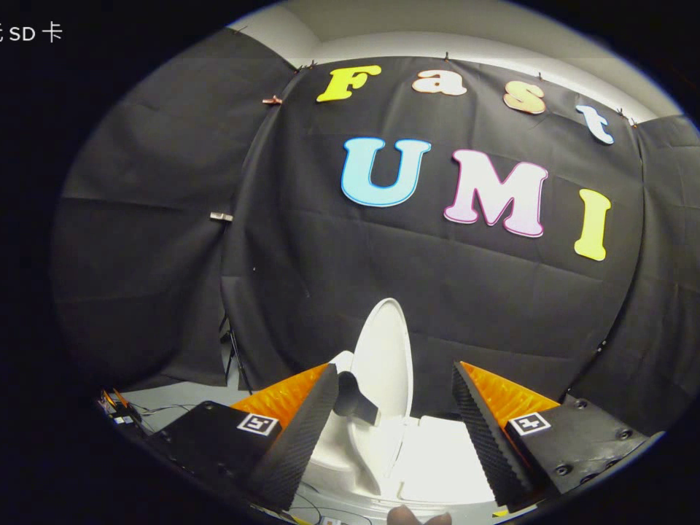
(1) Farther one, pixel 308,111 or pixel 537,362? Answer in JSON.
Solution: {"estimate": "pixel 308,111"}
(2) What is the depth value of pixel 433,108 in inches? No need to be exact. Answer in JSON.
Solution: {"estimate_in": 29}
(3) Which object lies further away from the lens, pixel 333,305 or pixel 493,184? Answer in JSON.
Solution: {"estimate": "pixel 333,305"}
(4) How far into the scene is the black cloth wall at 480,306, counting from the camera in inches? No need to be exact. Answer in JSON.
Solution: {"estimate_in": 29}
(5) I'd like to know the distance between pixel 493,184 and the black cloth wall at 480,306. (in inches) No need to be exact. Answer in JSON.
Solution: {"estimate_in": 21}
